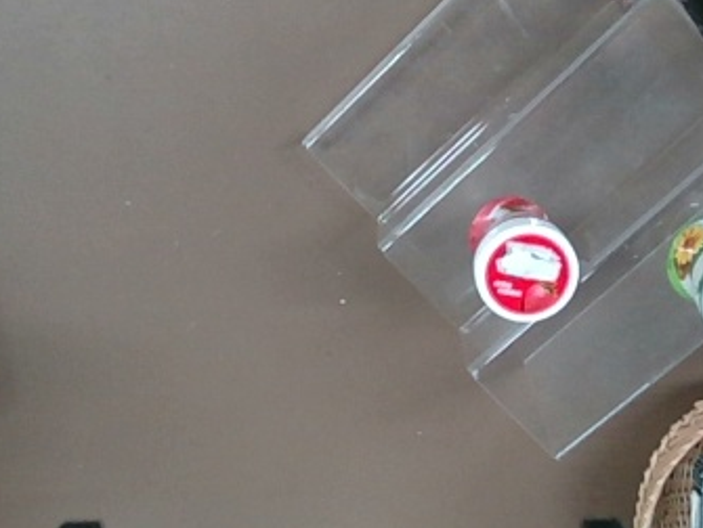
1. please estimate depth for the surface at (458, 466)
~64.0 cm
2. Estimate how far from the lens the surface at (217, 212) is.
~59.9 cm
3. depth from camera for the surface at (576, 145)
~56.3 cm
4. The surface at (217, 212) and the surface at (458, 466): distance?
~26.5 cm
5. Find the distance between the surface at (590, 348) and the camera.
~54.5 cm
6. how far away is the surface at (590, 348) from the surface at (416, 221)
~14.4 cm
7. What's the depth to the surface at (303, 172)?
~58.6 cm
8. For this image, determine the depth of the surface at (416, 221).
~53.9 cm
